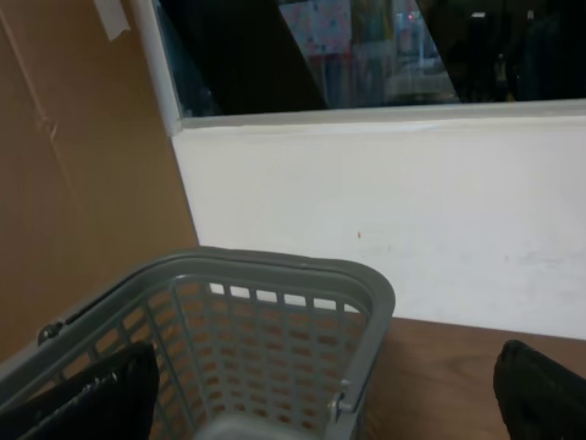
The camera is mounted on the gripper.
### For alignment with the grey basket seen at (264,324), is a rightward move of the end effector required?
no

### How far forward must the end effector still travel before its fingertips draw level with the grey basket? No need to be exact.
Looks like 0.28m.

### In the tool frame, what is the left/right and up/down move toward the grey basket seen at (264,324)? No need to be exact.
You'd move 0.07m to the left and 0.23m down.

